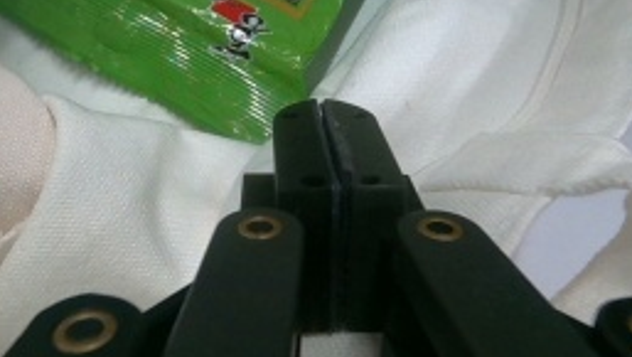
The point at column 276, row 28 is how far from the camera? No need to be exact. around 15cm
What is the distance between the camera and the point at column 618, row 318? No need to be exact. around 7cm
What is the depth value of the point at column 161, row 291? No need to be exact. around 11cm
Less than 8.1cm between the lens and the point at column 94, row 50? no
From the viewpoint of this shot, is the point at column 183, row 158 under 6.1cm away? no
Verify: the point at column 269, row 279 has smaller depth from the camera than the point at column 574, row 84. yes
